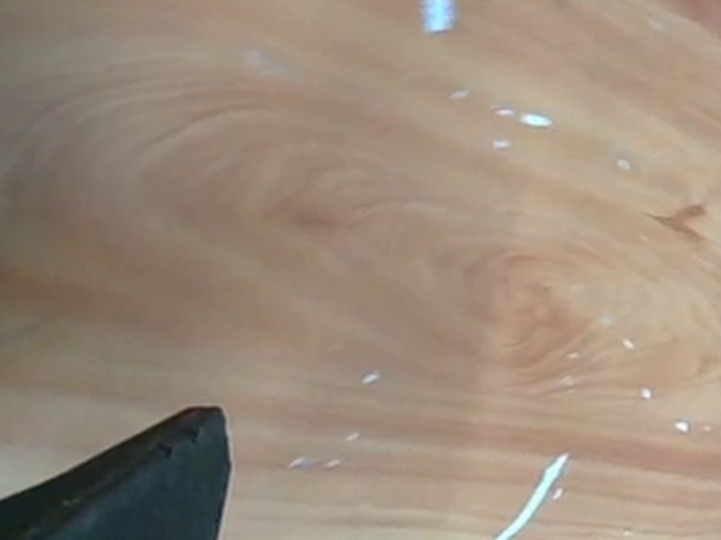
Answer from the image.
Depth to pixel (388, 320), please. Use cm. About 21.8 cm from the camera.
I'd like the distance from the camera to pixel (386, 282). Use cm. The camera is 21.6 cm from pixel (386, 282).
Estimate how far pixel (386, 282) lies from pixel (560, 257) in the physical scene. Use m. About 0.059 m apart.
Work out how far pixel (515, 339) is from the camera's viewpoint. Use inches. Estimated at 9.6 in.
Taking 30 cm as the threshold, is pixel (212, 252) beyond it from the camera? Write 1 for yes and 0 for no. 0
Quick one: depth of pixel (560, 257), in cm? The depth is 24.9 cm.
